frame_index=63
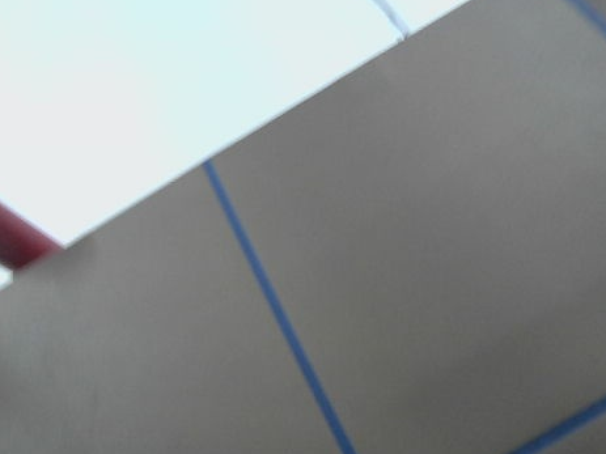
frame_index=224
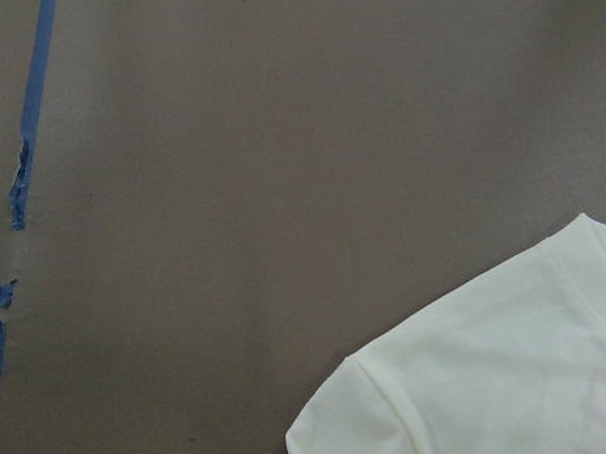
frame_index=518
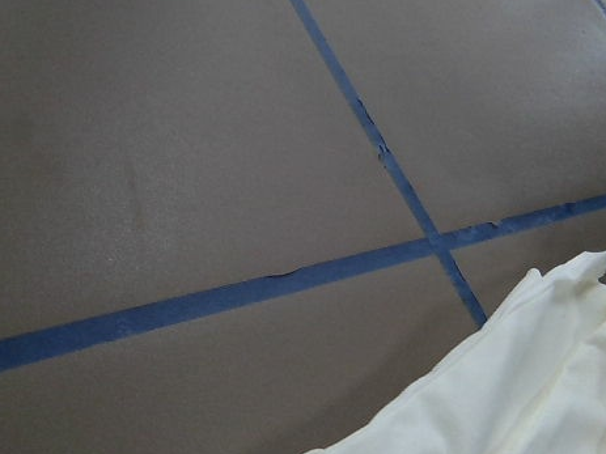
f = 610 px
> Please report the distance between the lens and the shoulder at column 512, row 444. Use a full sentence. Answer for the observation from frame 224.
The scene depth at the shoulder at column 512, row 444 is 253 mm.
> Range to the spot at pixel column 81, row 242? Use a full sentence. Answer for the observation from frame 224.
The camera is separated from the spot at pixel column 81, row 242 by 311 mm.
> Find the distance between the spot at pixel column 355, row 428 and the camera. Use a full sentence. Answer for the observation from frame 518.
The z-distance from the camera to the spot at pixel column 355, row 428 is 226 mm.
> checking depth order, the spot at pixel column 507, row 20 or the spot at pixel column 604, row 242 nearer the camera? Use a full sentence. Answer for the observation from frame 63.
Between the spot at pixel column 507, row 20 and the spot at pixel column 604, row 242, the lens is nearest to the spot at pixel column 604, row 242.
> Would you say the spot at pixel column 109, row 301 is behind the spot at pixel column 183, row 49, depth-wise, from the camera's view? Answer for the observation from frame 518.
no
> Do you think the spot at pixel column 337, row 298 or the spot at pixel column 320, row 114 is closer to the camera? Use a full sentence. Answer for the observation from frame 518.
Between the spot at pixel column 337, row 298 and the spot at pixel column 320, row 114, the lens is nearest to the spot at pixel column 337, row 298.
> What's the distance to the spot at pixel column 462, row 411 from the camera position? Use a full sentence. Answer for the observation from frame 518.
The camera sees the spot at pixel column 462, row 411 at a depth of 232 mm.
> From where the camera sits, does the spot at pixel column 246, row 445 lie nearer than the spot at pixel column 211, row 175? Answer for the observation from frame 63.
yes
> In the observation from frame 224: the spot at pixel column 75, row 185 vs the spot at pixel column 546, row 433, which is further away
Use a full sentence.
Of the spot at pixel column 75, row 185 and the spot at pixel column 546, row 433, the camera is farther from the spot at pixel column 75, row 185.
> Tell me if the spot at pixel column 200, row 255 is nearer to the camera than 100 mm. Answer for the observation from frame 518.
no
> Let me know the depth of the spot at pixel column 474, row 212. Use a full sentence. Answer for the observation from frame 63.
Measured from the camera, the spot at pixel column 474, row 212 is 495 mm away.
